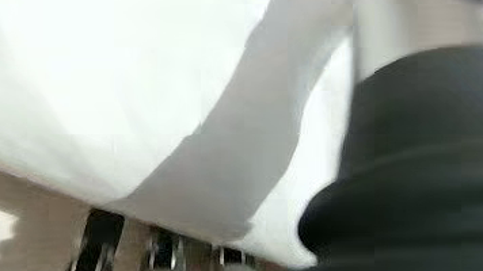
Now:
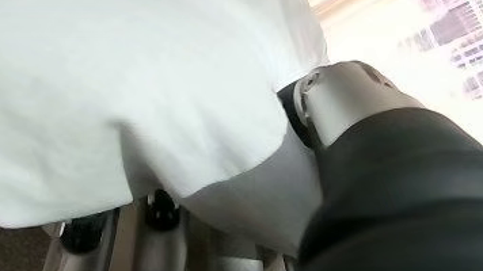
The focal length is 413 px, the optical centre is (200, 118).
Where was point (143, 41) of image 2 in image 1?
out of view
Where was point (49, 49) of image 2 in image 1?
out of view
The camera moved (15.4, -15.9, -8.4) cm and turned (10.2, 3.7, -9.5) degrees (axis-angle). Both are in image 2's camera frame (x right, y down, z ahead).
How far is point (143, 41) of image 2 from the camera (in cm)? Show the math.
Same point in image 1: out of view, so can't triangulate
Depth by eye ≈ 9.3 cm
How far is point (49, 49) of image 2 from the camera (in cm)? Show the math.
Same point in image 1: out of view, so can't triangulate
Depth by eye ≈ 8.8 cm
